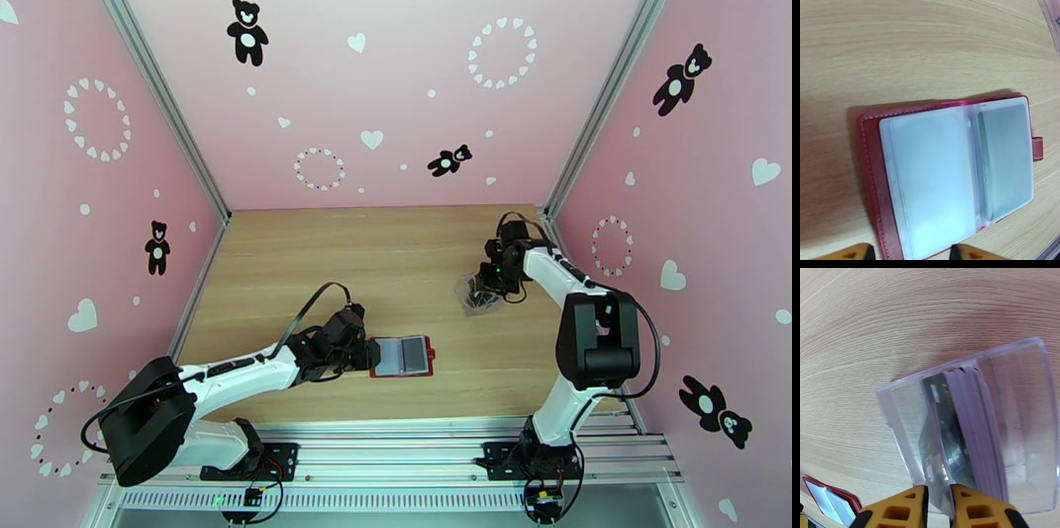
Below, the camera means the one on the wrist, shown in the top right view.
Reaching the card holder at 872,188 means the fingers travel 2.2 centimeters left, 0.4 centimeters up and 4.0 centimeters forward.
